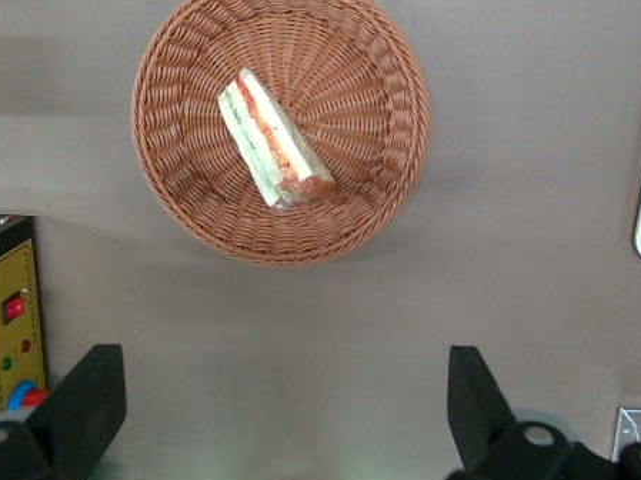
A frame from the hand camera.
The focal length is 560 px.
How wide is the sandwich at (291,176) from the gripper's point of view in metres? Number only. 0.055
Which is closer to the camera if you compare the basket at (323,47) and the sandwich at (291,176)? sandwich
